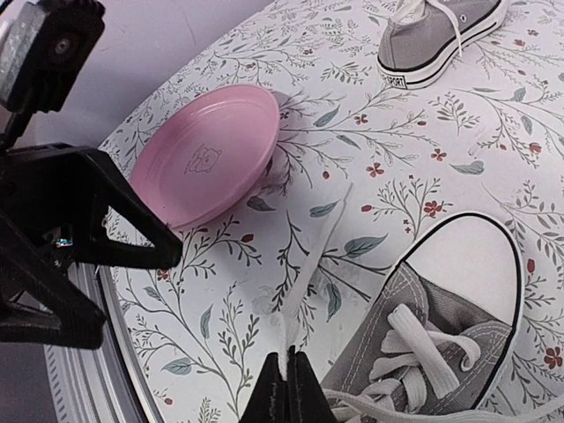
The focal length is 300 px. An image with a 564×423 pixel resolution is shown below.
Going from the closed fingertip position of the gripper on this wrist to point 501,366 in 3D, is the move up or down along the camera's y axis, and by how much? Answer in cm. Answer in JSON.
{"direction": "down", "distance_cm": 3.2}

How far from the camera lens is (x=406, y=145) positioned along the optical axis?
0.765 feet

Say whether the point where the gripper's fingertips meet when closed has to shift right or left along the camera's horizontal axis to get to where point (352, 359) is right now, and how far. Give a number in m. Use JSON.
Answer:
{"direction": "right", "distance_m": 0.033}

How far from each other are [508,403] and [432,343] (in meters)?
0.09

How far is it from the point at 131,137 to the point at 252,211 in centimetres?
32.3

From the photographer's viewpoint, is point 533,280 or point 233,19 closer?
point 533,280

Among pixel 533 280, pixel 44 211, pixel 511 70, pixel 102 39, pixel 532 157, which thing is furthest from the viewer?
pixel 102 39

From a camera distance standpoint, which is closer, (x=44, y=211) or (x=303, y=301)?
(x=44, y=211)

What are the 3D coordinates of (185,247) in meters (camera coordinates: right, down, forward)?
(-0.093, 0.036, 0.275)

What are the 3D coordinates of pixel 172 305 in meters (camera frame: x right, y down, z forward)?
(-0.099, 0.085, 0.246)

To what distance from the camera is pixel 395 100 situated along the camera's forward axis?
0.26 metres

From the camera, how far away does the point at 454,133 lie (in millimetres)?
219

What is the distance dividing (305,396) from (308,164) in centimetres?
21.8

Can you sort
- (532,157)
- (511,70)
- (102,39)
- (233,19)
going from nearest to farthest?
(532,157)
(511,70)
(102,39)
(233,19)

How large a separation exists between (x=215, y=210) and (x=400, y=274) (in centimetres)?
16.4

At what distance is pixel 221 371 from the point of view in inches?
7.80

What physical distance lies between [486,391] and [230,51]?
21.69 inches

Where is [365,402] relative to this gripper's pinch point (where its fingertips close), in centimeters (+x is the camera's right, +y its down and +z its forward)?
(3.2, 2.7, 0.9)

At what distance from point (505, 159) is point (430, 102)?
9.1cm

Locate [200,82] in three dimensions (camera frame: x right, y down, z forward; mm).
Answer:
(-134, -207, 447)

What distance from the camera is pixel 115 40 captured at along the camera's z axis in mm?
468

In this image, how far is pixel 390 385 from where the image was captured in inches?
4.18

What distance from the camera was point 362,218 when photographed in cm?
21.8

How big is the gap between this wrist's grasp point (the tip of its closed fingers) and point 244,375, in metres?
0.12

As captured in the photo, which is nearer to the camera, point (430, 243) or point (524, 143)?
point (430, 243)

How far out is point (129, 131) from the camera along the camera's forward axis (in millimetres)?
471

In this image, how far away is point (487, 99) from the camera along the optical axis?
0.22 m
